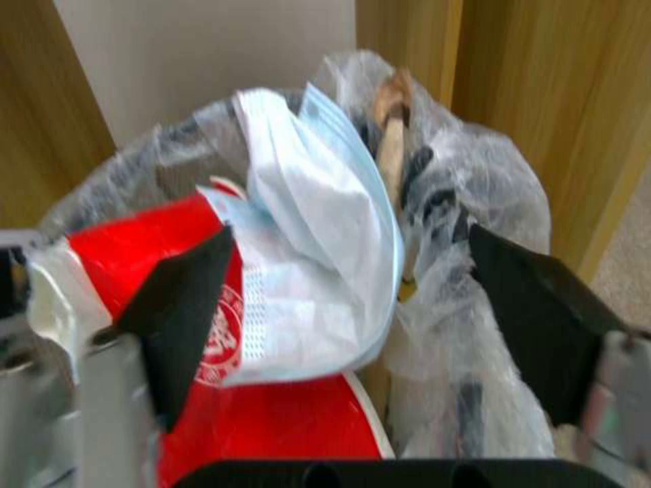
How far is pixel (576,264) from me, looking through this camera (centimeters)? No need to be exact.
37
